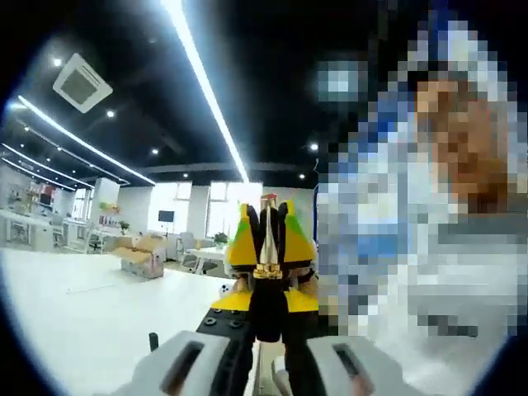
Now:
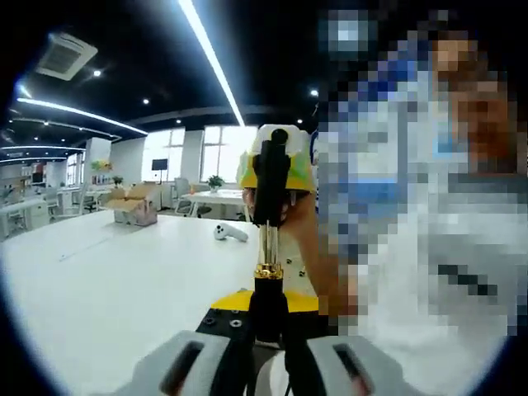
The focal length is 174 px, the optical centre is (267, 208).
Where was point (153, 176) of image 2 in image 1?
[159, 227]
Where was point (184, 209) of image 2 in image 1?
[189, 263]
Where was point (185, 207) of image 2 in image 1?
[190, 261]
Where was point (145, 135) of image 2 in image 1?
[153, 185]
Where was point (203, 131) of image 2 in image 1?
[209, 187]
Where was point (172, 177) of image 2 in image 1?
[178, 230]
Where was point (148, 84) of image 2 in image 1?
[158, 134]
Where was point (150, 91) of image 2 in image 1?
[159, 142]
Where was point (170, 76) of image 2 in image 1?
[178, 129]
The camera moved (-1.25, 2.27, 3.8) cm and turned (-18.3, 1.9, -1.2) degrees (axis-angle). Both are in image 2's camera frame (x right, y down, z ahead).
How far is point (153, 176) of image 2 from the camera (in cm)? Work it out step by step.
Match in image 1: (159, 227)
Lens distortion: too large to triangulate
Depth ≈ 470.2 cm
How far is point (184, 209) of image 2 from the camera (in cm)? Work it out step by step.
Match in image 1: (189, 263)
Lens distortion: too large to triangulate
Depth ≈ 249.9 cm
